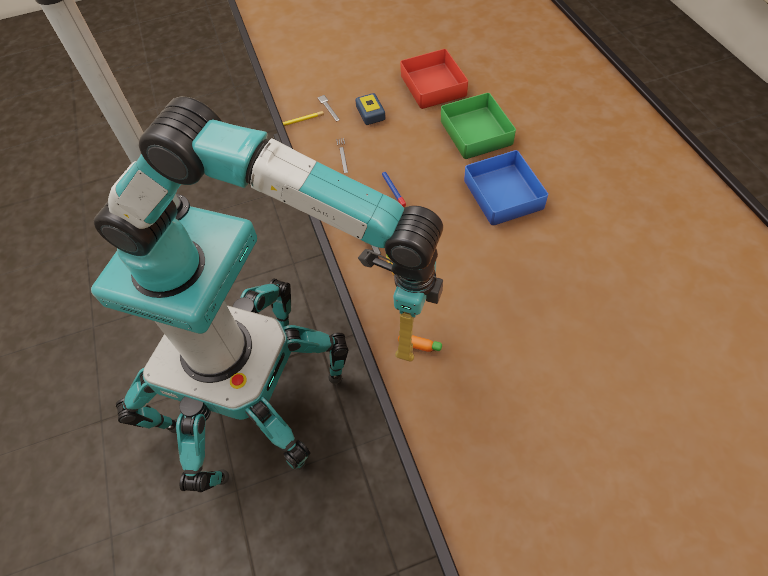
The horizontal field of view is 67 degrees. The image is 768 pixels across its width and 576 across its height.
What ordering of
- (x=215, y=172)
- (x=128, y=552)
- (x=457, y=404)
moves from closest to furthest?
(x=215, y=172)
(x=457, y=404)
(x=128, y=552)

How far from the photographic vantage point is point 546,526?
3.198ft

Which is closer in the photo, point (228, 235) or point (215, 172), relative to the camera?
point (215, 172)

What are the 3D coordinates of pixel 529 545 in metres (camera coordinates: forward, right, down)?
(0.960, 0.243, 0.430)

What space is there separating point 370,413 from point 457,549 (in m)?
1.01

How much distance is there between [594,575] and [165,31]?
3411 millimetres

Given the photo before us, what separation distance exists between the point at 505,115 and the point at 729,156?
5.242 ft

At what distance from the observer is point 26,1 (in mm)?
3400

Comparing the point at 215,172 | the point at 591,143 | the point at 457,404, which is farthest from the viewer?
the point at 591,143

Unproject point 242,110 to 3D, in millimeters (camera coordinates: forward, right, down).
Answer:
(2856, -702, -881)

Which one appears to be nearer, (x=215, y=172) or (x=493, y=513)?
(x=215, y=172)

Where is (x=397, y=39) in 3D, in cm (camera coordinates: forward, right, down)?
(174.3, 4.1, -75.3)

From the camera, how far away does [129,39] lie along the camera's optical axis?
3.24 m

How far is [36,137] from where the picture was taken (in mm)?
2831

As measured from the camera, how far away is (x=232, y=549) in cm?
174.9

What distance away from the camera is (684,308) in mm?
1187

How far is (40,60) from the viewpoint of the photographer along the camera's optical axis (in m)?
3.18

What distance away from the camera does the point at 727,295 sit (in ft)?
3.93

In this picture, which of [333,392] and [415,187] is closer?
[415,187]

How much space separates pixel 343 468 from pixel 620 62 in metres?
1.47

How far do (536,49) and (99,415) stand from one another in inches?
73.52

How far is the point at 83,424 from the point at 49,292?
63.2cm

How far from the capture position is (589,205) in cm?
135.0
